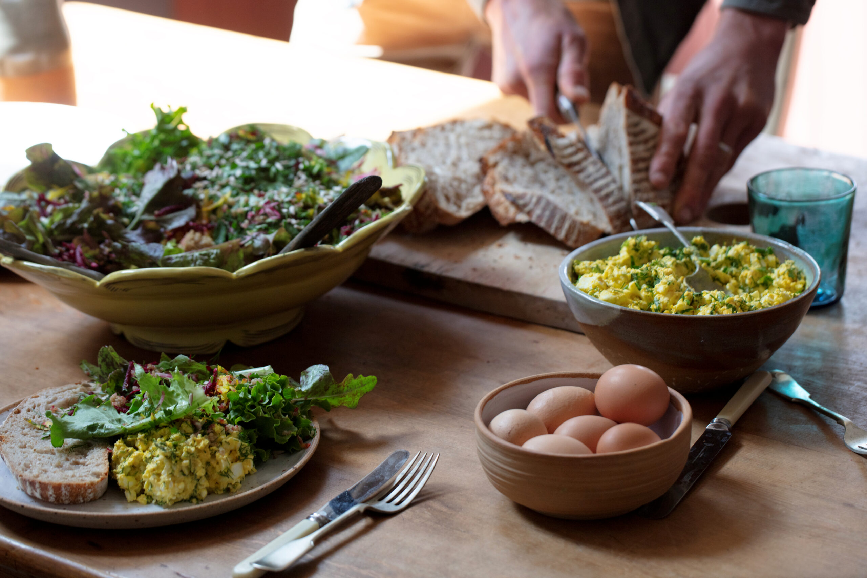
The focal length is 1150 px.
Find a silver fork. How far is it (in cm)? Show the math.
Position in the image: (377, 504)
Endpoints: (261, 569), (438, 459)
Span in the image = sqrt((438 - 261)^2 + (569 - 459)^2) = 208 px
Real span ≈ 15.5 cm
Distance = focal length * real span / span in the image = 1150 * 15.5 / 208 = 85.7 cm
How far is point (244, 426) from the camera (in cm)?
87.3
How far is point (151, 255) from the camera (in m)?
1.023
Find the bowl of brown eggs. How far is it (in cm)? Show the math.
Position in the image: (584, 441)
Endpoints: (476, 446), (689, 436)
Span in the image = sqrt((689 - 476)^2 + (446 - 436)^2) = 213 px
Real span ≈ 15.0 cm
Distance = focal length * real span / span in the image = 1150 * 15.0 / 213 = 81.0 cm
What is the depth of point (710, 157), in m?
1.289
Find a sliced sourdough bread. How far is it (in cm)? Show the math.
Position in the image: (631, 147)
Endpoints: (615, 82), (650, 225)
Span in the image = sqrt((650 - 615)^2 + (225 - 82)^2) = 147 px
Real span ≈ 16.7 cm
Distance = focal length * real span / span in the image = 1150 * 16.7 / 147 = 130.6 cm
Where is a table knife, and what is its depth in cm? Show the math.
Position in the image: (708, 446)
Endpoints: (653, 517), (765, 371)
Span in the image = sqrt((765 - 653)^2 + (517 - 371)^2) = 184 px
Real span ≈ 14.4 cm
Distance = focal length * real span / span in the image = 1150 * 14.4 / 184 = 90.0 cm
